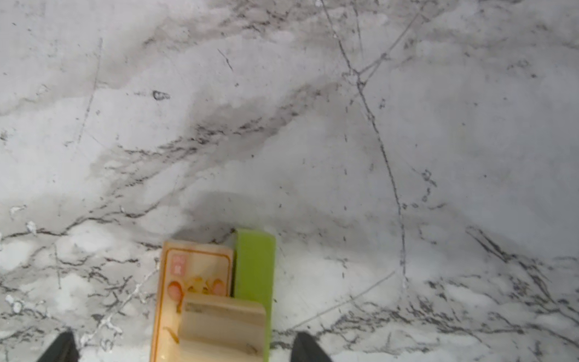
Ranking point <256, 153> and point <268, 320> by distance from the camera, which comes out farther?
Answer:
Point <256, 153>.
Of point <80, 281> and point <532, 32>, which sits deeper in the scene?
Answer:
Point <532, 32>.
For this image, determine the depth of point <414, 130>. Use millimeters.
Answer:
Approximately 200 mm.
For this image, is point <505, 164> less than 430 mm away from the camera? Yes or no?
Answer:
Yes.
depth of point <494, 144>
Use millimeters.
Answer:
Approximately 206 mm.
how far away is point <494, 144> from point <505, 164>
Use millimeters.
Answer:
Approximately 10 mm.
